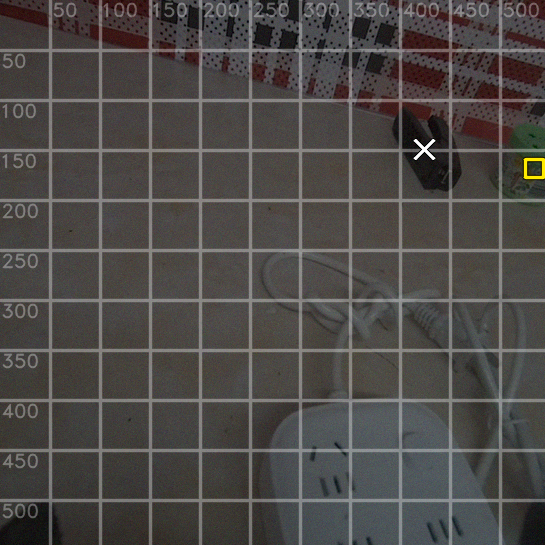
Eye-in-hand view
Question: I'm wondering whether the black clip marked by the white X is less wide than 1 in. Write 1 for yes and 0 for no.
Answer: 0

